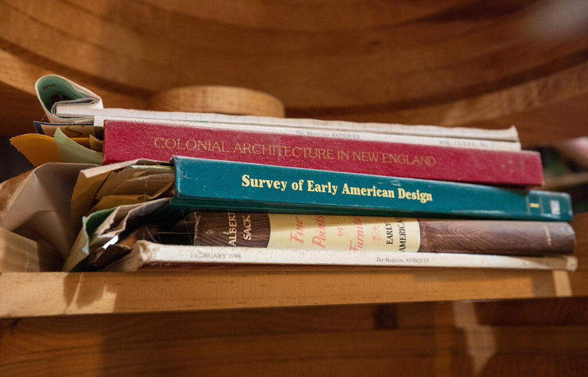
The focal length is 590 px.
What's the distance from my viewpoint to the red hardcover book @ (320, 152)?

15.8 inches.

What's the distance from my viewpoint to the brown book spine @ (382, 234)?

15.6 inches.

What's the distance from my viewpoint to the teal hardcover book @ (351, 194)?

15.1 inches.

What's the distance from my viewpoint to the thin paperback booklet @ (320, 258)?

14.4 inches.

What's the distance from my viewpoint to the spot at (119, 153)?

14.0 inches.

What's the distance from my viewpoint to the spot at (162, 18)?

21.2 inches.

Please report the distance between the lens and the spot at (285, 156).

15.4 inches.

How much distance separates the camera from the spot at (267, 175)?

14.4 inches.

